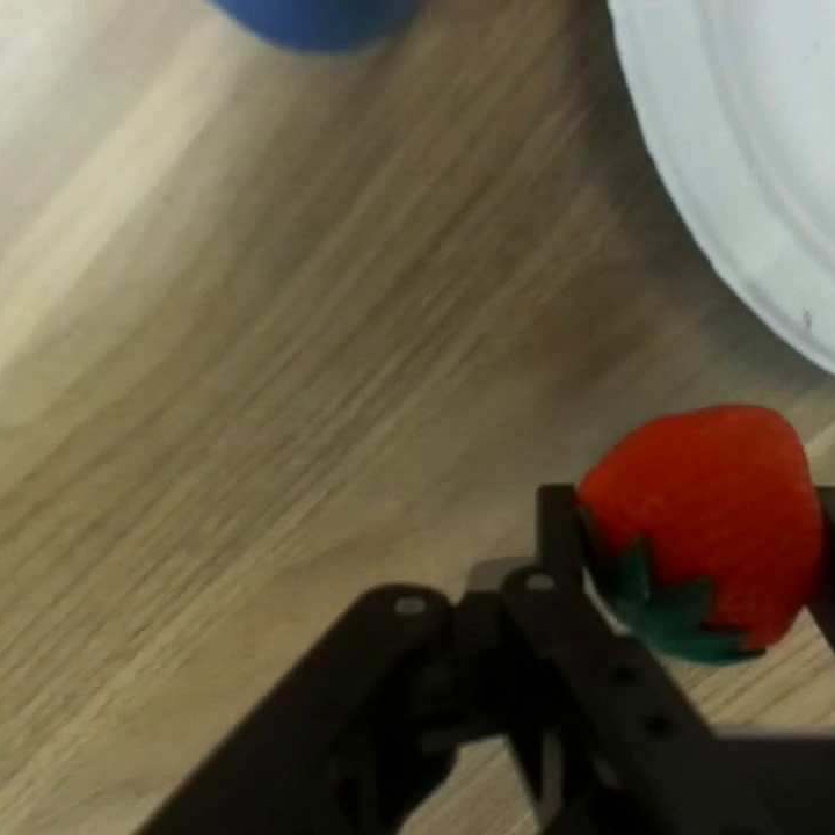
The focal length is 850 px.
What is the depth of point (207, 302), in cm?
17.8
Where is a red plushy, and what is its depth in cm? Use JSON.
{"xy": [701, 483], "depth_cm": 14.0}
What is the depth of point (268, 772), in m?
0.09
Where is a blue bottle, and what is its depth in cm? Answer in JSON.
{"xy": [304, 33], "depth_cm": 9.6}
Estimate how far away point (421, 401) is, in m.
0.20
